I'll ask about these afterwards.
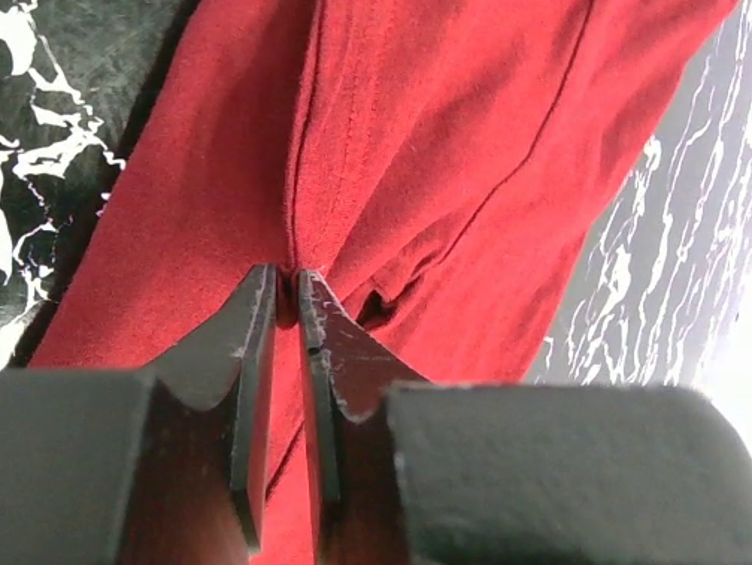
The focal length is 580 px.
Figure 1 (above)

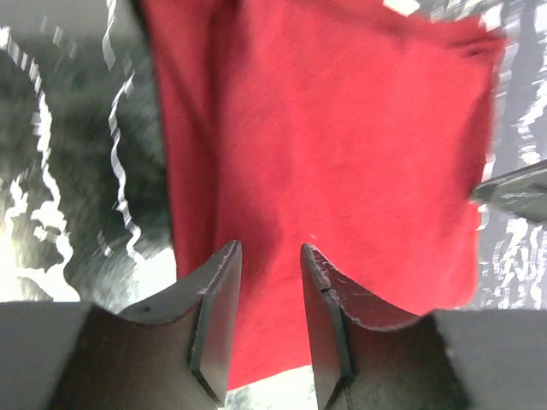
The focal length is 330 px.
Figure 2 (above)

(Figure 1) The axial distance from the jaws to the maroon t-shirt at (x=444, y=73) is 0.08 m.
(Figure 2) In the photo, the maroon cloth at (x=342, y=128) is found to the right of the gripper.
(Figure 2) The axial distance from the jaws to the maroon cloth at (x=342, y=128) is 0.08 m.
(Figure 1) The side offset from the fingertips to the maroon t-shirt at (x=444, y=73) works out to 0.05 m right.
